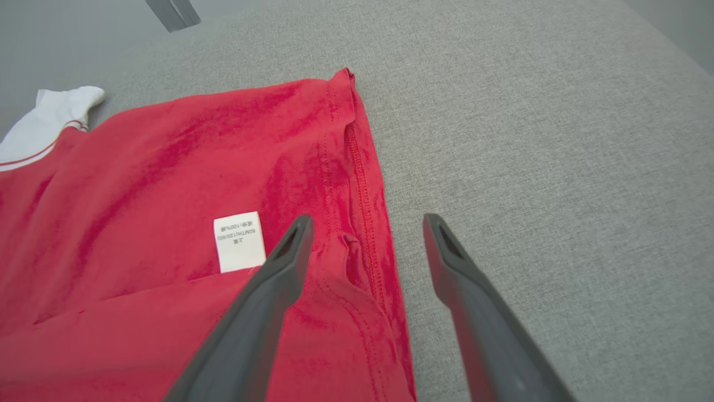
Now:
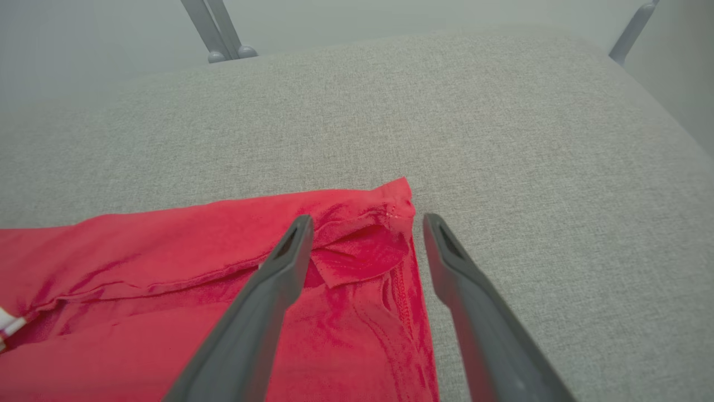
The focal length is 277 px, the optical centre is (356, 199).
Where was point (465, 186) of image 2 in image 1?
[423, 100]
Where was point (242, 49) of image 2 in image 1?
[199, 21]
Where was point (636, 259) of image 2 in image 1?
[600, 142]
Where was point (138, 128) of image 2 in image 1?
[98, 101]
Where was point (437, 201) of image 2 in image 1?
[396, 117]
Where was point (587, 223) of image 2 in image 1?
[548, 116]
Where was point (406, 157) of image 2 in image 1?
[363, 82]
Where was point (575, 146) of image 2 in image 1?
[534, 46]
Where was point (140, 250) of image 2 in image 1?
[108, 202]
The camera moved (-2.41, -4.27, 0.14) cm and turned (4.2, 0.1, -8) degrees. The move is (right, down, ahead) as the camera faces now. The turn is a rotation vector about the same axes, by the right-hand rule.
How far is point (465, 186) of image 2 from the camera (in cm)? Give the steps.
Match in image 1: (423, 100)
Lens distortion: small
With the camera's turn undone = (423, 100) rotated by (-4.2, -0.1, 8) degrees = (432, 132)
Parallax in y = 132 - 186 = -54 px
Pixels from centre = 132 - 199 = -67 px
Depth = (focal length · move down - pixels from centre · move ahead) / parallax = (277 · (-4.27) - (-67) · 0.14) / (-54) = (-1182.79 - (-9.38)) / (-54) = -1173.41 / (-54) = 21.7 cm
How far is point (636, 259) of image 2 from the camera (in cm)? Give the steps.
Match in image 1: (600, 142)
Lens distortion: too large to triangulate
Depth ≈ 18.0 cm
